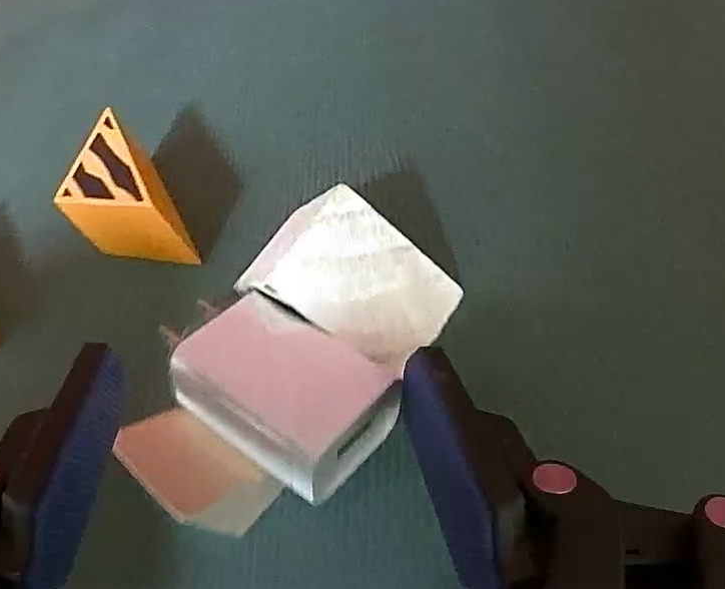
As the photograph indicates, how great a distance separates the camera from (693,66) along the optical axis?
0.165 m

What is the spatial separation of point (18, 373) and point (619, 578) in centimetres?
18.1

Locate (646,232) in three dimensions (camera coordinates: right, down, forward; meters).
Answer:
(0.073, -0.013, 0.146)

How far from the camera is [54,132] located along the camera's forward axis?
240 mm

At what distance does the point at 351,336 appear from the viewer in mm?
140

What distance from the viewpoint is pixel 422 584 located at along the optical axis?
0.398 ft

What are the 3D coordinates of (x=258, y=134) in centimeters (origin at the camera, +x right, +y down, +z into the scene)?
(-3.5, -5.4, 20.2)

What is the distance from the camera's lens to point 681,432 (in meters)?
0.121

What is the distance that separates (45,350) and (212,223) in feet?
0.225

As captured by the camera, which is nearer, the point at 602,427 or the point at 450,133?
the point at 602,427

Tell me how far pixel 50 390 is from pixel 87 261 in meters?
0.047

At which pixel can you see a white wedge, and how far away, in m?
(353, 279), 0.140 m

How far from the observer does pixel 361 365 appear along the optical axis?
12.9 centimetres

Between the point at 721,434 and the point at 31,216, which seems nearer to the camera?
the point at 721,434

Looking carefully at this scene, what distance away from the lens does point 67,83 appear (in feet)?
0.851

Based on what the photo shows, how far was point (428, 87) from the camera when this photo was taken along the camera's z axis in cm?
19.1

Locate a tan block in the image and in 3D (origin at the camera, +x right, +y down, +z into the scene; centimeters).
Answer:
(193,470), at (-3.8, 4.2, 13.7)

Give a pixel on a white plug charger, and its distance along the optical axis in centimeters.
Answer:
(288,410), 12.2 centimeters

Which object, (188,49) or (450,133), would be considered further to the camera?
(188,49)

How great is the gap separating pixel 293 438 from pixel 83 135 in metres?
0.179
